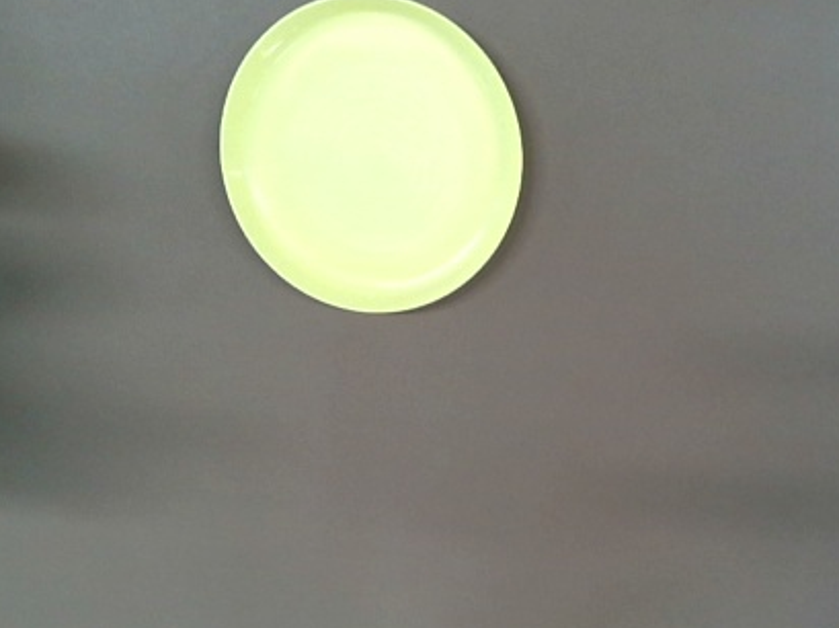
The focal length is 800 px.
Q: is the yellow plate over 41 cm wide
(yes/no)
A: No
